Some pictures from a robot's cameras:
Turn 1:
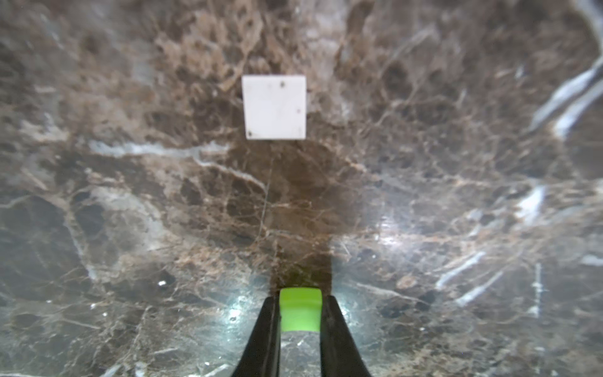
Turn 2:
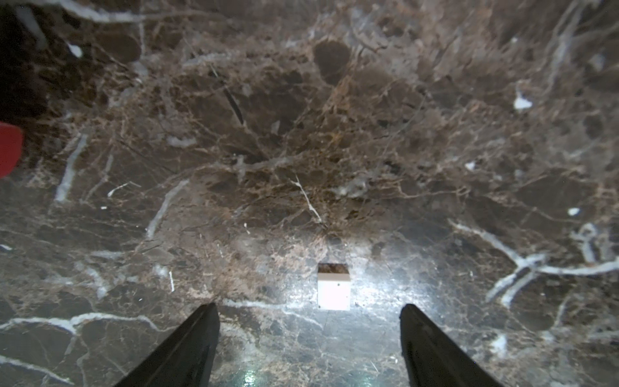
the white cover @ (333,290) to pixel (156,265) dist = 10.2 centimetres.
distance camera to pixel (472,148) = 10.1 centimetres.
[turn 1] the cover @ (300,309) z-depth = 8.5 centimetres.
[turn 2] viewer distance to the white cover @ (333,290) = 11.4 centimetres.
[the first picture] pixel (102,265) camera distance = 9.2 centimetres.
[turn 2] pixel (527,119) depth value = 9.7 centimetres.
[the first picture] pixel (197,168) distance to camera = 7.5 centimetres.
